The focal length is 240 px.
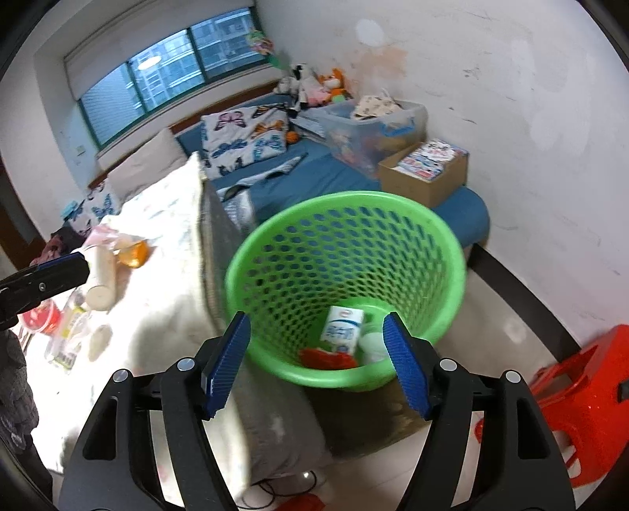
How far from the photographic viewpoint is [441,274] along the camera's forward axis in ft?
0.813

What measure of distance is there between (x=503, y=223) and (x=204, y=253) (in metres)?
0.864

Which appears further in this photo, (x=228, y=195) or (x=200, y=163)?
(x=228, y=195)

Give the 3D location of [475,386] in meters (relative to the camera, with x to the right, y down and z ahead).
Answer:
(0.058, 0.048, 0.064)

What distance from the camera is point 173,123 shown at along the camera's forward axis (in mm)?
1759

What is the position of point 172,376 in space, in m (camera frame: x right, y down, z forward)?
(-0.047, 0.040, 0.062)

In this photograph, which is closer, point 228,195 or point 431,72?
point 431,72

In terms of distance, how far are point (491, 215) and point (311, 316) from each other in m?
0.713

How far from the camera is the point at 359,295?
47.2 centimetres

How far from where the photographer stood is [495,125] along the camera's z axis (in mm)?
498

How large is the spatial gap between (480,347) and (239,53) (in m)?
2.877

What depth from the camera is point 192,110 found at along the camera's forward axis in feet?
5.796

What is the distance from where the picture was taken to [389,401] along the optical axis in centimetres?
33.8

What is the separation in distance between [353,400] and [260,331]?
22.1 cm

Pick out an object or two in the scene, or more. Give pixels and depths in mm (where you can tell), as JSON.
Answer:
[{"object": "green mesh basket", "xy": [314, 251]}, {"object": "orange packet", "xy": [133, 253], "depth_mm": 292}, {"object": "red plastic stool", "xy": [581, 405]}, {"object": "red wrapper", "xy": [326, 358], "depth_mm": 359}, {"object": "clear storage bin", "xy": [377, 122]}, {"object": "white cup", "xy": [372, 346], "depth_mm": 390}]

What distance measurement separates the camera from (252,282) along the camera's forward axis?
309 mm

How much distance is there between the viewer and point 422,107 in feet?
2.369

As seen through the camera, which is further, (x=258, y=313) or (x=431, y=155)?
(x=431, y=155)
